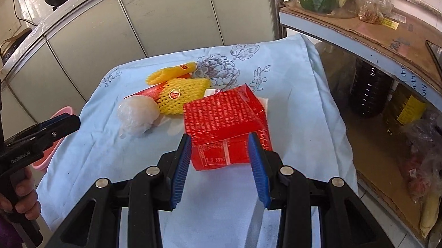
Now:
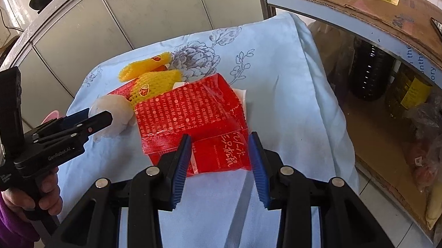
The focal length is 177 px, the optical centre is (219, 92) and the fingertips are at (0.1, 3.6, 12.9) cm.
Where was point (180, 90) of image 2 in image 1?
[221, 94]
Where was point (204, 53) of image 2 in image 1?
[224, 65]
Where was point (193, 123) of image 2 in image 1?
[231, 121]
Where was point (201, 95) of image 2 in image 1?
[237, 99]
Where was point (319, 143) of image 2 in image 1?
[324, 146]
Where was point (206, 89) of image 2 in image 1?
[240, 96]
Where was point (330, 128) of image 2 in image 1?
[333, 132]
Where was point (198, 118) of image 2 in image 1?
[235, 118]
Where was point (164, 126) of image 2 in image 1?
[207, 123]
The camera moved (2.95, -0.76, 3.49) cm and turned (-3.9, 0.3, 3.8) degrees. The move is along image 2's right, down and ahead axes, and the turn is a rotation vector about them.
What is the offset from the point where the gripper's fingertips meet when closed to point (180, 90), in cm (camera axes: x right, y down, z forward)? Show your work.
Same point in image 1: (221, 94)
Lens distortion: small
Without the rotation = (221, 94) rotated by (3.9, -0.3, -3.8) degrees = (220, 82)
Parallax in x = 220 - 180 = 40 px
Pixels from centre = 220 - 219 = 1 px
Depth = (focal length × move right - pixels from centre × move ahead) / parallax = (177 × 2.95 - 1 × 3.49) / 40 = (522.15 - 3.49) / 40 = 518.66 / 40 = 13.0 cm
Right of the camera = (x - centre x) × depth / focal length = (180 - 219) × 13.0 / 177 = -2.9 cm
Down from the camera = (y - centre y) × depth / focal length = (90 - 92) × 13.0 / 177 = -0.1 cm
Offset = (right, down, depth) - fingertips = (-2.9, -0.1, 13.0) - (0.1, 3.6, 12.9) = (-3.0, -3.7, 0.1) cm
If I closed now, would that point be between the fingertips? no
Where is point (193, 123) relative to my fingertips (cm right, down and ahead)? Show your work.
Same point in image 1: (231, 121)
Lens distortion: small
Without the rotation = (231, 121) rotated by (3.9, -0.3, -3.8) degrees = (231, 108)
Parallax in x = 231 - 193 = 38 px
Pixels from centre = 231 - 219 = 12 px
Depth = (focal length × move right - pixels from centre × move ahead) / parallax = (177 × 2.95 - 12 × 3.49) / 38 = (522.15 - 41.88) / 38 = 480.27 / 38 = 12.6 cm
Right of the camera = (x - centre x) × depth / focal length = (193 - 219) × 12.6 / 177 = -1.9 cm
Down from the camera = (y - centre y) × depth / focal length = (123 - 92) × 12.6 / 177 = 2.2 cm
Offset = (right, down, depth) - fingertips = (-1.9, 2.2, 12.6) - (0.1, 3.6, 12.9) = (-2.0, -1.4, -0.3) cm
If I closed now, would that point be between the fingertips? maybe
